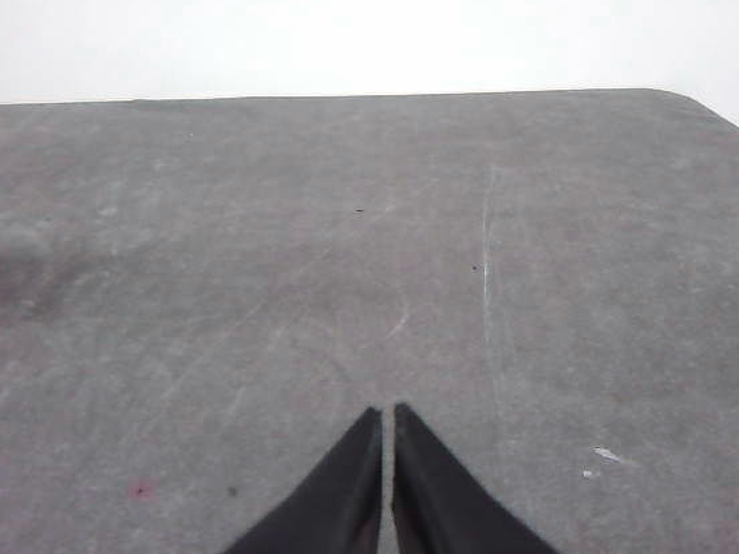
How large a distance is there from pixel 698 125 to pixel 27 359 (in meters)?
0.61

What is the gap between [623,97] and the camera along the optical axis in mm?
690

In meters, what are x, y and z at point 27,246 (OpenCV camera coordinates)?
(-0.232, -0.020, 0.421)

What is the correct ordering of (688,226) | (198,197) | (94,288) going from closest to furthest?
(94,288) → (688,226) → (198,197)

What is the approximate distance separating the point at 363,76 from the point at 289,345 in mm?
462

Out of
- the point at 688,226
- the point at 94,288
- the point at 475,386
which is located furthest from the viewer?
the point at 688,226

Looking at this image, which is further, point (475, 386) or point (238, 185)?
point (238, 185)

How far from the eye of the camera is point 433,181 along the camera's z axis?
50.3 cm

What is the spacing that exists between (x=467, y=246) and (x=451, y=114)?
28.6 centimetres

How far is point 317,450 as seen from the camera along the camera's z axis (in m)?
0.27

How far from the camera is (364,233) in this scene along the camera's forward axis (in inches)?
16.93

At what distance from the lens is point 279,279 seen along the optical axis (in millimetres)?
380

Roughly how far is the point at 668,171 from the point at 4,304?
1.647 ft

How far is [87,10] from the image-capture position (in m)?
0.66

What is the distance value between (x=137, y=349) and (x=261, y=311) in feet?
0.23

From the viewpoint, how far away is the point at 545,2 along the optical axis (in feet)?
2.16

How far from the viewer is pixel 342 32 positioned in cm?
67.4

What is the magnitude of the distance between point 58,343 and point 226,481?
14.2cm

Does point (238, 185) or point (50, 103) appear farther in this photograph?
point (50, 103)

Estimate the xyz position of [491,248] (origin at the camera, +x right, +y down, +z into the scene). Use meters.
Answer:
(0.083, -0.020, 0.409)

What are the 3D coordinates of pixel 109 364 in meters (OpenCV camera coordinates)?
(-0.133, 0.045, 0.315)

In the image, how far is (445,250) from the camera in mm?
406

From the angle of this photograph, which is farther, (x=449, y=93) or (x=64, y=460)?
(x=449, y=93)
